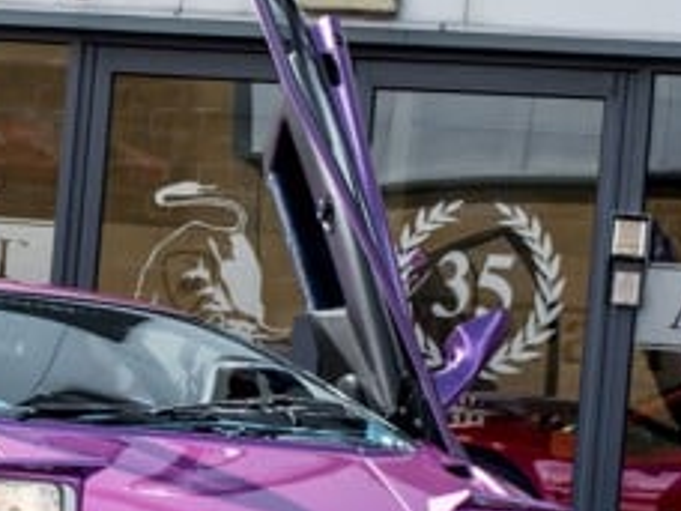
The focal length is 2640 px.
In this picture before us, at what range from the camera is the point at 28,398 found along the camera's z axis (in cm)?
614

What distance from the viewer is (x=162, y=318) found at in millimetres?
6949

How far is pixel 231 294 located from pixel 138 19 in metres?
1.34

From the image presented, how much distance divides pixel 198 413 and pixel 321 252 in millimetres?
1128

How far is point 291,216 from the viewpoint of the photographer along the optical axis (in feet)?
24.1

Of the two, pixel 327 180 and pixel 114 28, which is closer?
pixel 327 180

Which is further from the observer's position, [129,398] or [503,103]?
[503,103]

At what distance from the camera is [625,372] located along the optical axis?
11.7m

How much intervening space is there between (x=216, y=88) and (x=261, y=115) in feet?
0.84

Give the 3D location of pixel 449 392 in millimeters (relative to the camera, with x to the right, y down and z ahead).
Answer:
(287, 363, 7012)

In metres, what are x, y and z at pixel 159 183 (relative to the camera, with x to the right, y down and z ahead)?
(-0.85, -0.34, 12.37)

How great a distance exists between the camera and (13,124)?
1254cm

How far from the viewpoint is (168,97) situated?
12367 millimetres

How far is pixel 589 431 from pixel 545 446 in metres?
0.22

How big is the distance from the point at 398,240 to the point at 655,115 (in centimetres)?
127

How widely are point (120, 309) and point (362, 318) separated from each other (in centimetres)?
63

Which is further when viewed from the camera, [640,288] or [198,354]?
[640,288]

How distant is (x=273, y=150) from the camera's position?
730cm

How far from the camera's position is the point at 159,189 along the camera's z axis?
1238cm

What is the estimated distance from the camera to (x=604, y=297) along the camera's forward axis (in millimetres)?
11757

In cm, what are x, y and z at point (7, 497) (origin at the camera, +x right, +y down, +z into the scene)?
(-66, 48, 518)
